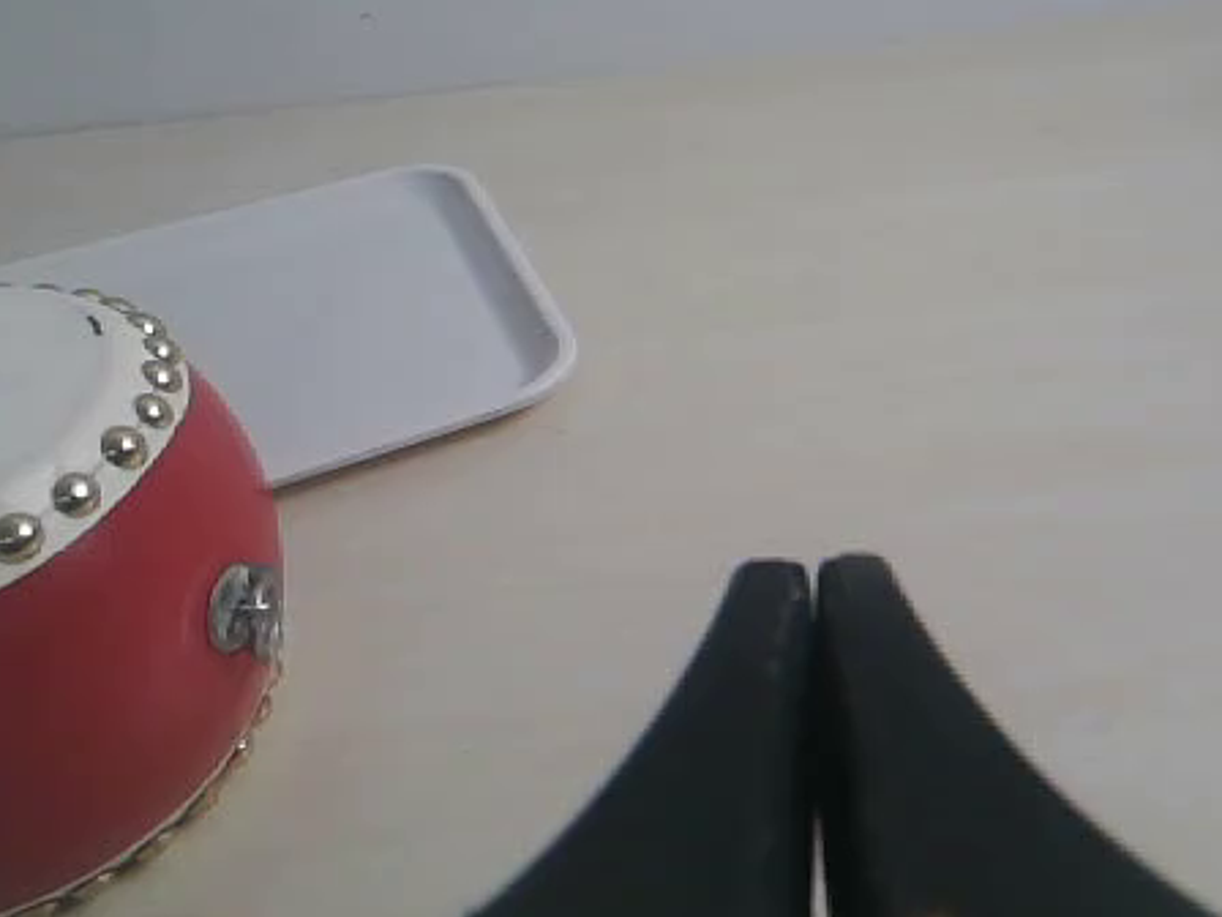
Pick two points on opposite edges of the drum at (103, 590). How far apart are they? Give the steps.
Physical span ≈ 13.1 cm
Edges: (103, 296), (103, 880)
Apparent span = 880 − 296 = 584 px
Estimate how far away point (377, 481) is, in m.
0.425
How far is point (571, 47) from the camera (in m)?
0.674
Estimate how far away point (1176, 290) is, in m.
0.490
